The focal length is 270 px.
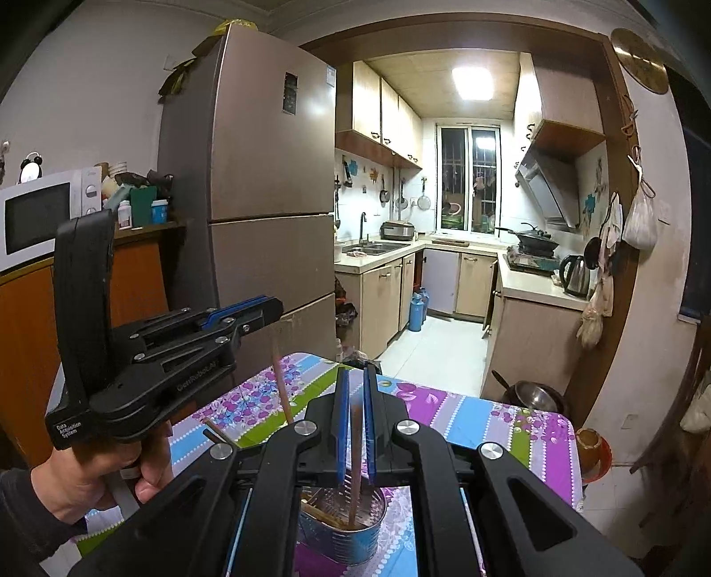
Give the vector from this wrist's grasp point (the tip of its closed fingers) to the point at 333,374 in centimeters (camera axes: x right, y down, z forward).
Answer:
(-5.2, 14.6, 54.6)

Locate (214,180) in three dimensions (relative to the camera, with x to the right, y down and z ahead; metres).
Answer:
(-0.383, -0.335, 0.631)

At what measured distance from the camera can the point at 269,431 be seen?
1.549 feet

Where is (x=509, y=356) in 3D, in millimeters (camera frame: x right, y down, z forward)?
(832, 290, 1274)

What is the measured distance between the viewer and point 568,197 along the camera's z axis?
1.320m

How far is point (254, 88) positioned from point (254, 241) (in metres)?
0.511

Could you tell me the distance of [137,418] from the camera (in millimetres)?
79

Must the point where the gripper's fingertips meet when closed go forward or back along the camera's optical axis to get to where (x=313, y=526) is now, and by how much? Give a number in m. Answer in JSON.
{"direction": "forward", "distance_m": 0.077}

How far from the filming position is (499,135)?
2419 mm

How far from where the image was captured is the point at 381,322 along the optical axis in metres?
2.008

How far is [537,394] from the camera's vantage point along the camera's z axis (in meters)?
1.145

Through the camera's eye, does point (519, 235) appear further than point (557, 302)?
Yes

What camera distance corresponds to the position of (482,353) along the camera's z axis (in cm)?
215.3

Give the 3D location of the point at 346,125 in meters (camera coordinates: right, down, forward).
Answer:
(-0.046, -1.149, 1.510)

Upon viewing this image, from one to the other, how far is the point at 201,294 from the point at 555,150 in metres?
2.087

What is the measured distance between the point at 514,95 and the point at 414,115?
115.9 cm

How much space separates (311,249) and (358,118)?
1.143 metres

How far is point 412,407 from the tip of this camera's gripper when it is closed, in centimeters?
47.7

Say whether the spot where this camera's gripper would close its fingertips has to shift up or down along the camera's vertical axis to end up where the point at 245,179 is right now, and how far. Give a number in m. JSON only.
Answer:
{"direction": "up", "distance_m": 0.400}

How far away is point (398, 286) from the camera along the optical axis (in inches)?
86.28

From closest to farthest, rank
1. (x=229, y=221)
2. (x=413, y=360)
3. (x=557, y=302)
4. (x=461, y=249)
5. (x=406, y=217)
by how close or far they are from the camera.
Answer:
(x=229, y=221)
(x=557, y=302)
(x=413, y=360)
(x=461, y=249)
(x=406, y=217)

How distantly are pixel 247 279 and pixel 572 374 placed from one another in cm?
162.6

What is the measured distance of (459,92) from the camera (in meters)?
1.843

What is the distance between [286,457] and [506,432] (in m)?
0.546

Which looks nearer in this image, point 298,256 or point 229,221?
point 229,221

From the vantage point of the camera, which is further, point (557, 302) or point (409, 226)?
point (409, 226)

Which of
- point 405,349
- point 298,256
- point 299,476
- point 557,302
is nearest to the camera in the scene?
point 299,476
